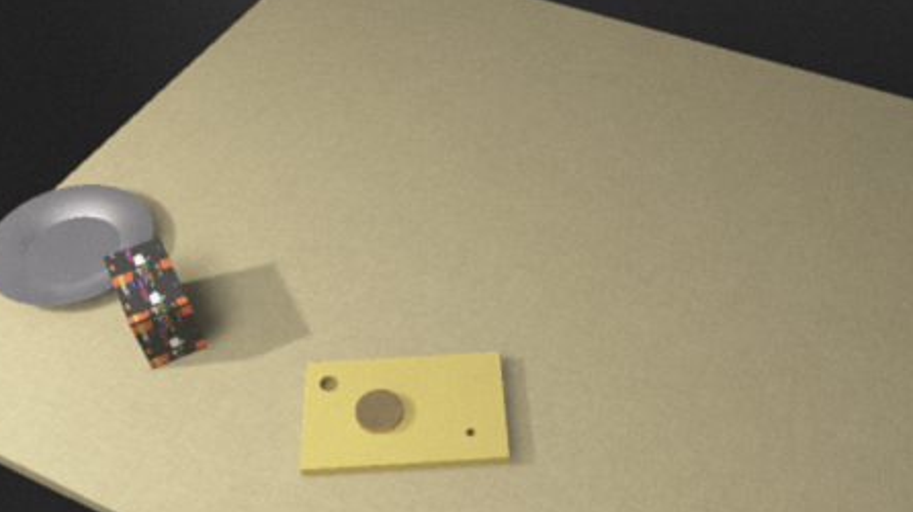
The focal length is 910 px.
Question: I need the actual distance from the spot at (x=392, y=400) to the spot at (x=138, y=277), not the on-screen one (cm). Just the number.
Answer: 27.0

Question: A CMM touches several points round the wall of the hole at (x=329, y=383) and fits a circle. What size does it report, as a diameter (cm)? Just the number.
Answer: 1.9

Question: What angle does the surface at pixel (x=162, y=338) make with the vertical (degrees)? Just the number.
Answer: 0

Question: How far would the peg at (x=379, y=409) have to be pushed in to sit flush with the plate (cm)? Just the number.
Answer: 0.7

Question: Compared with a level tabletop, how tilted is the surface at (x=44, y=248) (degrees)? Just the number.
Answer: 0

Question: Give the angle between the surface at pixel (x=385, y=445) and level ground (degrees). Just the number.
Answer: 1

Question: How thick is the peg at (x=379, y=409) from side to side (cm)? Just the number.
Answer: 4.5

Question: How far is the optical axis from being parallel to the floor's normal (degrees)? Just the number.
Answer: 42

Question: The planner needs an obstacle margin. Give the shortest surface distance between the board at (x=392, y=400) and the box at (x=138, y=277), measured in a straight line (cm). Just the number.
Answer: 10.7

